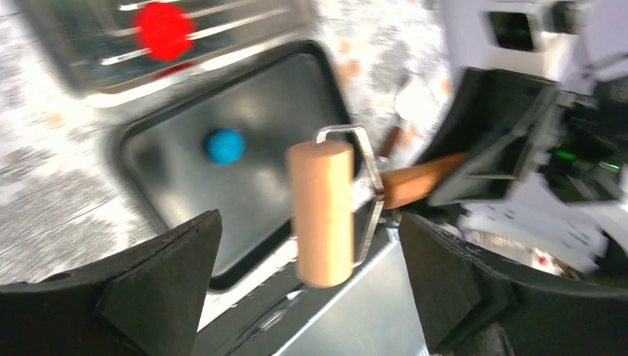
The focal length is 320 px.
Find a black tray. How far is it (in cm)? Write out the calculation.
Location: (275, 101)
Edges: (208, 87), (287, 237)
Apparent size = sqrt((287 - 208)**2 + (237 - 87)**2) = 170 px
Real size ~ 23.6 cm
Distance from the camera = focal length * real size / apparent size = 320 * 23.6 / 170 = 44.4 cm
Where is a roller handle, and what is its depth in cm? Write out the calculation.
Location: (411, 182)
Edges: (420, 165), (427, 194)
Apparent size = sqrt((427 - 420)**2 + (194 - 165)**2) = 30 px
Real size ~ 2.4 cm
Distance from the camera = focal length * real size / apparent size = 320 * 2.4 / 30 = 25.6 cm
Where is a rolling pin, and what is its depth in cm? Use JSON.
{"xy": [319, 159], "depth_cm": 18.5}
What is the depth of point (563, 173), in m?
0.32
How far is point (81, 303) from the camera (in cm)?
6.1
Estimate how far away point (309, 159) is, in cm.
18.5
